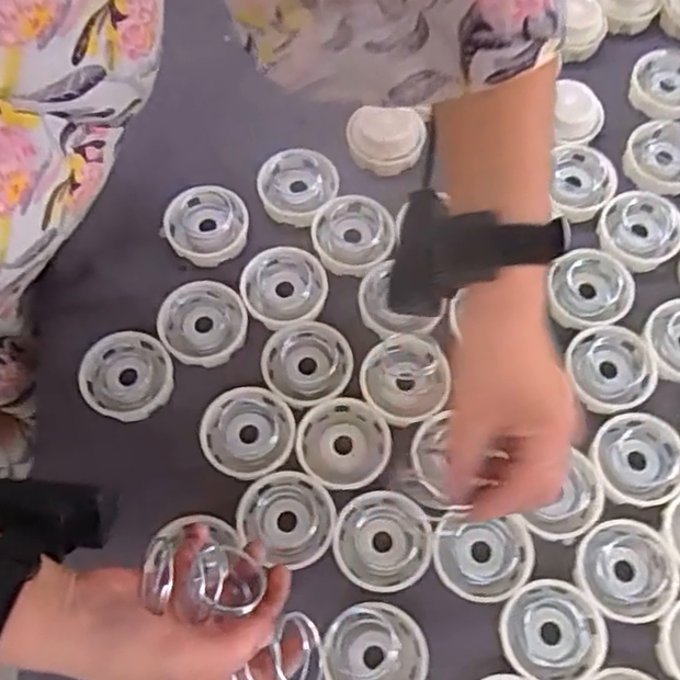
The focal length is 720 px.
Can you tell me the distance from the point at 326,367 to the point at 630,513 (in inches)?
8.80

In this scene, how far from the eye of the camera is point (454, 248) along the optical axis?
1.275ft

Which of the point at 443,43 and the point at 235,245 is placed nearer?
the point at 443,43

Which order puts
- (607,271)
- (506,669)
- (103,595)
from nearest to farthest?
(103,595) → (506,669) → (607,271)

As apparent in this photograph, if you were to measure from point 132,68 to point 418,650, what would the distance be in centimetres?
35.6

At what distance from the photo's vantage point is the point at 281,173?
57.8 centimetres

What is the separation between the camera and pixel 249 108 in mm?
635

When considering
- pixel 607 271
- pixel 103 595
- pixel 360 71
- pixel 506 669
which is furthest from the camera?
pixel 607 271

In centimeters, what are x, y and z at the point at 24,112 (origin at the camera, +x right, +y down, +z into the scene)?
(-12.8, -9.2, 29.8)

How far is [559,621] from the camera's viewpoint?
439mm

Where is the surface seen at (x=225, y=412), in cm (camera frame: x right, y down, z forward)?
(-7.8, 5.0, 49.3)

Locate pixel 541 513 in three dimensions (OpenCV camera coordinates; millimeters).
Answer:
(132, 114, 467)

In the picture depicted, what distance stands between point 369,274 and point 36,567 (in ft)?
0.970

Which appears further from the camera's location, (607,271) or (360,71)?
(607,271)

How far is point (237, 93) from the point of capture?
0.635 metres

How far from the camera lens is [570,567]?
455mm

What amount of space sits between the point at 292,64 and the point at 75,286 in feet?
0.823

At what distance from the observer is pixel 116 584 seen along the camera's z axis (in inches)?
13.80

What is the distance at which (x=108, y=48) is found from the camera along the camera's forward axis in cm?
31.5

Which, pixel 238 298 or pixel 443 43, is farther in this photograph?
pixel 238 298

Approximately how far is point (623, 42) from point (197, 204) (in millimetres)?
393

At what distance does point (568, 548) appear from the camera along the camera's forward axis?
0.457 m

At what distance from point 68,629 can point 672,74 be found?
0.611m
